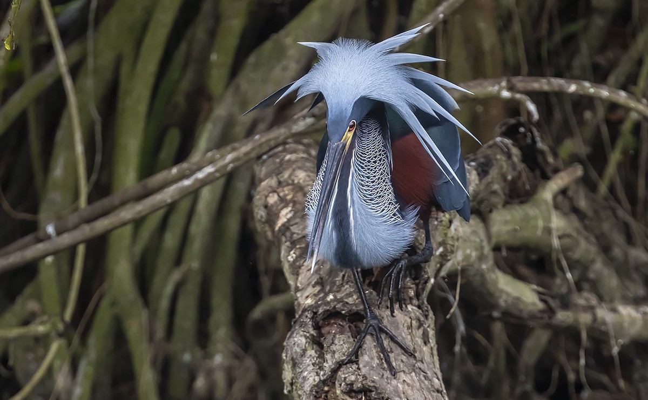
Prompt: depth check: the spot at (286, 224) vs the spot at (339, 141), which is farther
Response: The spot at (286, 224).

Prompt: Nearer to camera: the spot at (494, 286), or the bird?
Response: The bird.

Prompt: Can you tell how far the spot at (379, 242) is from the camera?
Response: ~93.0 centimeters.

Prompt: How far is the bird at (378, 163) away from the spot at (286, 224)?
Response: ~16.0 centimeters.

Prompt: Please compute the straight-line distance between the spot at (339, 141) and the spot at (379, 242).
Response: ~12.6 centimeters.

